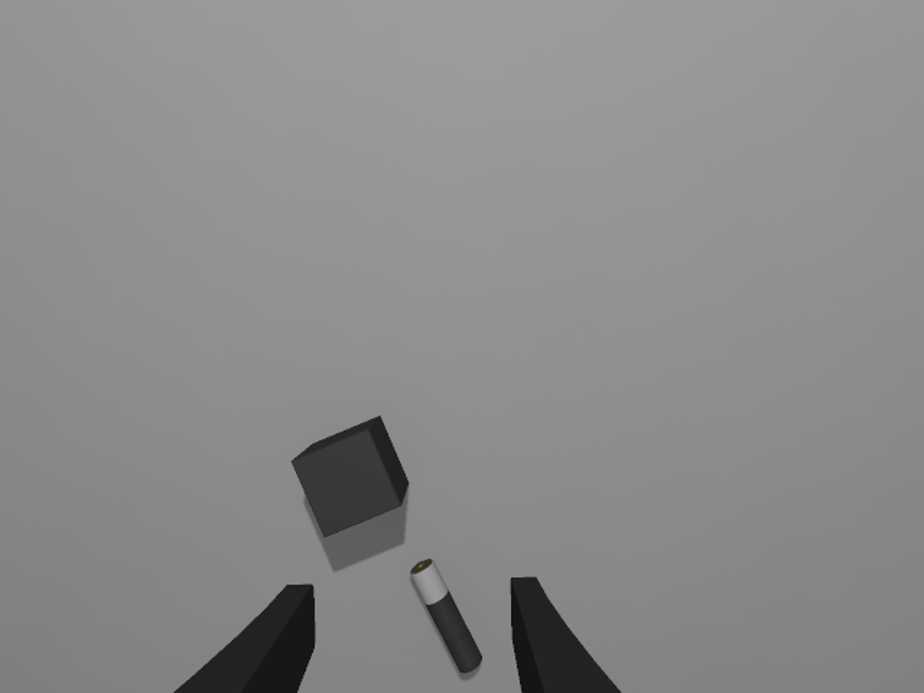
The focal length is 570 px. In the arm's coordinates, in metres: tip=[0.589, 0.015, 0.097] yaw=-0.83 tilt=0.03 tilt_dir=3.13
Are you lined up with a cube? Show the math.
Cube: pixel (351, 477)
Where the gripper would land: (434, 485)
Offset right in the picture ≈ -0.027 m
Offset up in the picture ≈ 0.012 m
Picture right, in the arm's axes = (cos(yaw), sin(yaw)) = (cos(-0.83), sin(-0.83)) = (0.675, -0.738)
Picture up, in the arm's axes = (-sin(yaw), cos(yaw)) = (0.738, 0.675)
Move = offset right · picture right + offset up · picture up = -0.027 · (0.675, -0.738) + 0.012 · (0.738, 0.675) = (-0.009, 0.028) m
Goal = tip + move = (0.589, 0.015) + (-0.009, 0.028) = (0.580, 0.043) m
Distance to move = √((-0.009)² + 0.028²) = 0.029 m
Lined up (within 0.02 m)? 0.029 ≥ 0.02, so no
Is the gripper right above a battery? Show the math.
Battery: pixel (446, 615)
Where the gripper would land: (434, 485)
Offset right in the picture ≈ 0.004 m
Offset up in the picture ≈ -0.048 m
Picture right, in the arm's axes = (cos(yaw), sin(yaw)) = (cos(-0.83), sin(-0.83)) = (0.675, -0.738)
Picture up, in the arm's axes = (-sin(yaw), cos(yaw)) = (0.738, 0.675)
Move = offset right · picture right + offset up · picture up = 0.004 · (0.675, -0.738) + (-0.048) · (0.738, 0.675) = (-0.033, -0.035) m
Goal = tip + move = (0.589, 0.015) + (-0.033, -0.035) = (0.556, -0.020) m
Distance to move = √((-0.033)² + (-0.035)²) = 0.048 m
Lined up (within 0.02 m)? 0.048 ≥ 0.02, so no
